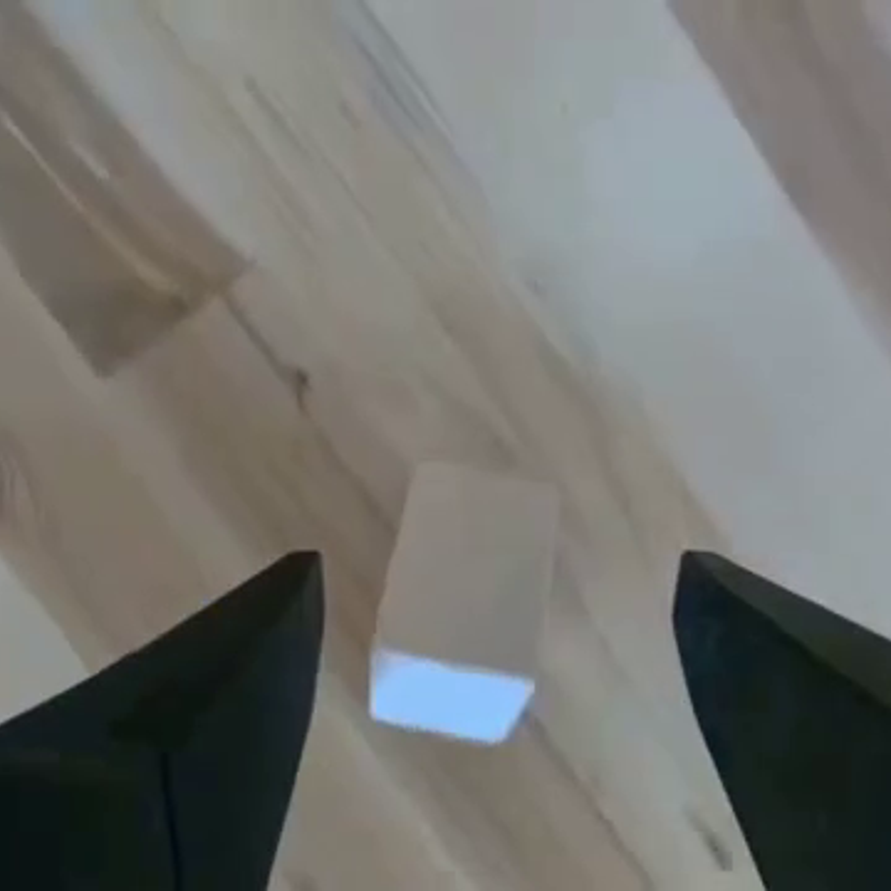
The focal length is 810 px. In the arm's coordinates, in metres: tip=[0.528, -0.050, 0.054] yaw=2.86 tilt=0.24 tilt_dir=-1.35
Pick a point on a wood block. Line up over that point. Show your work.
Wood block: pixel (478, 523)
Going straight down, the gripper lands at: (511, 529)
Error right in the picture ~ -0.006 m
Error up in the picture ~ 0.000 m
Picture right, in the arm's axes = (cos(yaw), sin(yaw)) = (cos(2.86), sin(2.86)) = (-0.961, 0.278)
Picture up, in the arm's axes = (-sin(yaw), cos(yaw)) = (-0.278, -0.961)
Move = error right * picture right + error up * picture up = -0.006 * (-0.961, 0.278) + 0.000 * (-0.278, -0.961) = (0.006, -0.002) m
New position = tip + move = (0.528, -0.050) + (0.006, -0.002) = (0.534, -0.052) m
Length of the move = sqrt(0.006**2 + (-0.002)**2) = 0.006 m
Lined up to begin with (within 0.02 m)? 0.006 < 0.02, so yes
